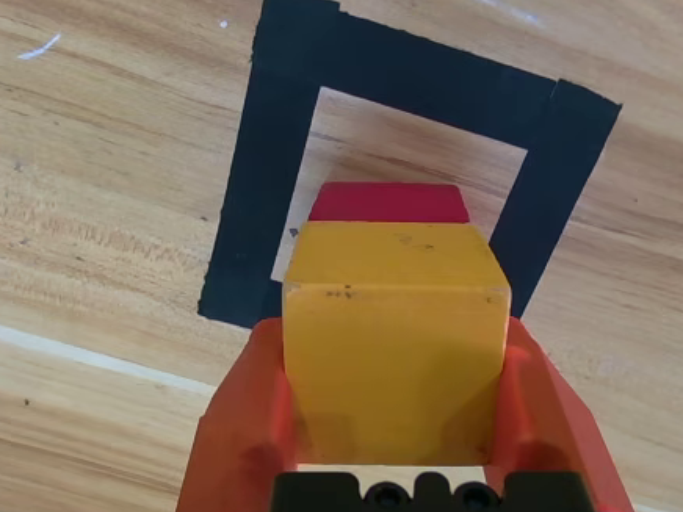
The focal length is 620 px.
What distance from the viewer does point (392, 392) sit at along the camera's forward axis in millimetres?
115

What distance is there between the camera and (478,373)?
0.113 meters

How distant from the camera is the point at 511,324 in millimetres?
128

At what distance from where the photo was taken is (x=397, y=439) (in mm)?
119

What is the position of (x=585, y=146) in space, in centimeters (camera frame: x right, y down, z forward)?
(7.0, -3.2, 17.8)

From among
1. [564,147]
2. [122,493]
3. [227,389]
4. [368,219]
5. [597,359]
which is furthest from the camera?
[122,493]

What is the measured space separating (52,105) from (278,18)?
0.236ft

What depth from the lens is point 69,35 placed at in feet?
0.585

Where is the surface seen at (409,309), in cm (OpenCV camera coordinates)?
(1.2, 1.0, 10.9)

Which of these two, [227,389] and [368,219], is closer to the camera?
[227,389]

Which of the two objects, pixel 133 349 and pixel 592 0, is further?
pixel 133 349

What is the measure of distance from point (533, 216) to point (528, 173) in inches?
0.54

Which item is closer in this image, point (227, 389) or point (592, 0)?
point (227, 389)

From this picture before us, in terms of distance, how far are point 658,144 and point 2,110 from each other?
0.631 feet

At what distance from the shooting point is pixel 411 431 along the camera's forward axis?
0.388 feet

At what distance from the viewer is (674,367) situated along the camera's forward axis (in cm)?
20.1

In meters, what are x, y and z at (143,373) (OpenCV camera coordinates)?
(-0.071, 0.042, 0.219)

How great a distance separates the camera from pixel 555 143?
0.584ft

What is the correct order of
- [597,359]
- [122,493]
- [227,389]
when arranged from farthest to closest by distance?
1. [122,493]
2. [597,359]
3. [227,389]

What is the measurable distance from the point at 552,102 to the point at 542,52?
0.014 m

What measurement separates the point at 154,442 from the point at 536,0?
19.5 centimetres

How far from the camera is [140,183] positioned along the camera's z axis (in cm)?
19.3

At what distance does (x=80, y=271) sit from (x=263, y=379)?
0.118 m
